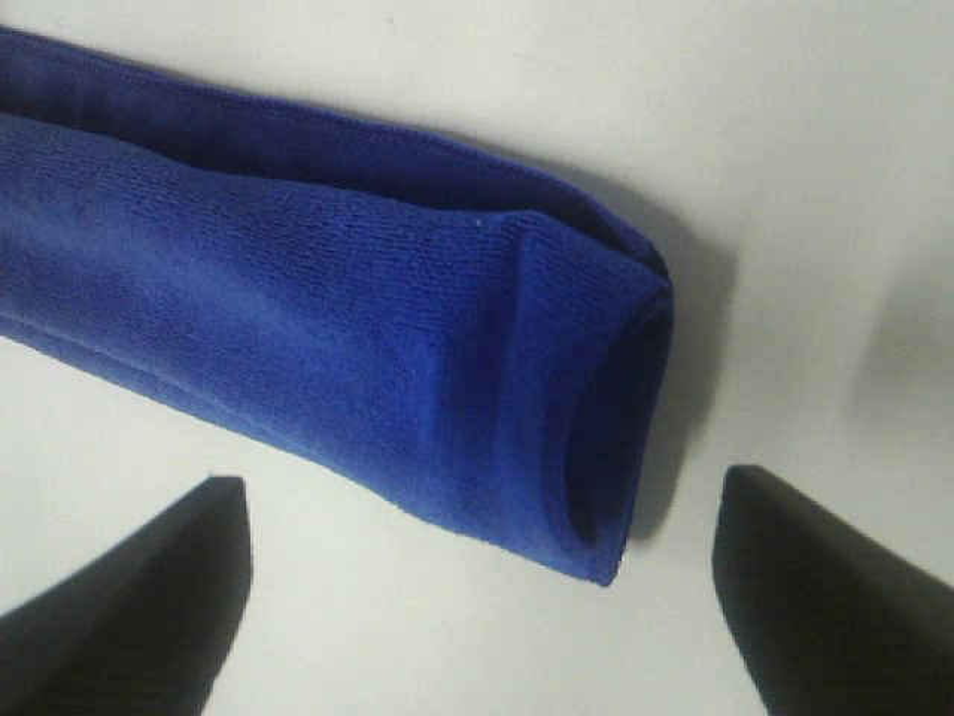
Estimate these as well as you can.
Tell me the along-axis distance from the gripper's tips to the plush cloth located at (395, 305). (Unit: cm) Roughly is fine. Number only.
4
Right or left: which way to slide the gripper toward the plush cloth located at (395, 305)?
left
